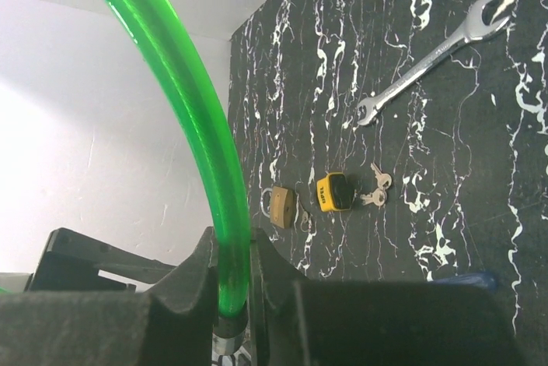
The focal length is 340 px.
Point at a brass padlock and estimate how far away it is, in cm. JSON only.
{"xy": [283, 207], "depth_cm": 56.0}
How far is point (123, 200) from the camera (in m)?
0.832
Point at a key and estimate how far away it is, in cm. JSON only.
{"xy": [382, 181], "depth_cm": 38.6}
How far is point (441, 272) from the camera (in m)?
0.319
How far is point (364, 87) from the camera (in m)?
0.421
